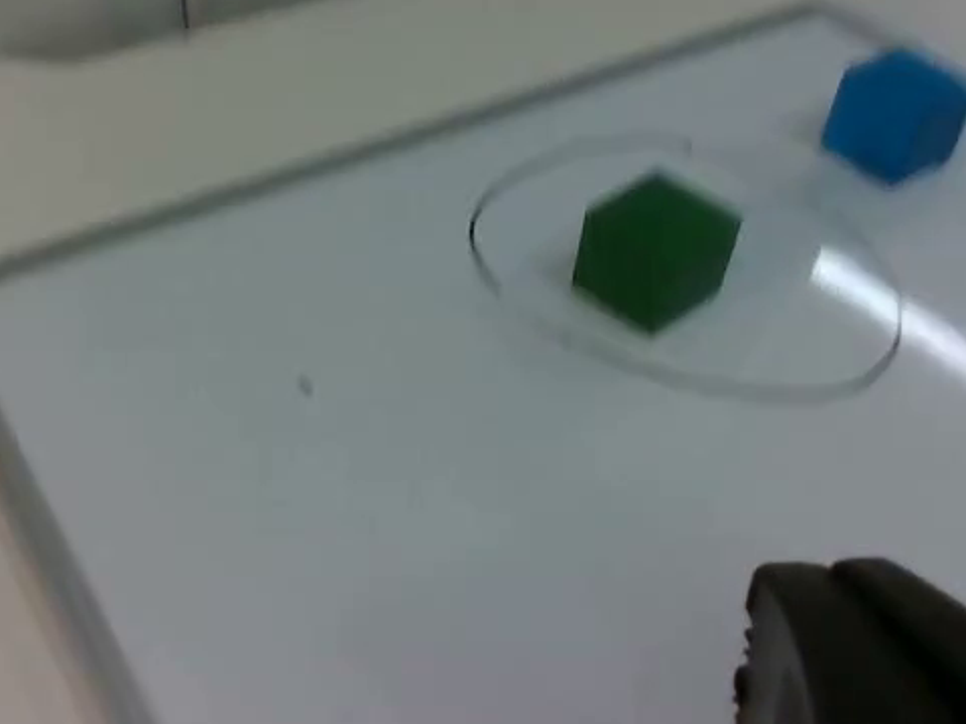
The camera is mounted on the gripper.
More than 20 cm wide: is that true of the green cube seen at x=658, y=253? True or false? false
Kindly provide the distance between the whiteboard seen at x=357, y=531 and the blue cube seen at x=896, y=113. Report lengths in cm. 36.6 cm
